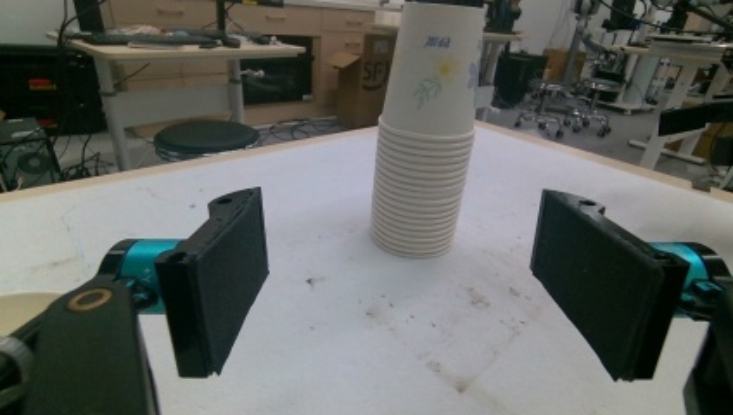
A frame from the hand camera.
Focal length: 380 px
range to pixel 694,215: 412 mm.
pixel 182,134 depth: 1158 mm.
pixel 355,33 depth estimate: 2924 mm.
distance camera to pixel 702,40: 1256 mm.
